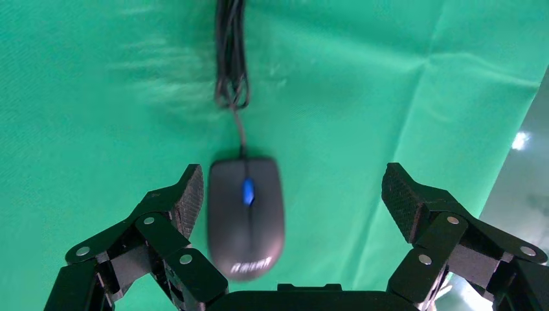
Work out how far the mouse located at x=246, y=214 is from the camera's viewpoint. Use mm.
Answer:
190
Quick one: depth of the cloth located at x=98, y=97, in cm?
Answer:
15.7
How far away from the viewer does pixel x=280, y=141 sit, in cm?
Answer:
20.0
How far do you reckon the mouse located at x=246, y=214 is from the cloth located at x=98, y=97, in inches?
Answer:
4.4
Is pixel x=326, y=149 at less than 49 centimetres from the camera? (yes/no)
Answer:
Yes
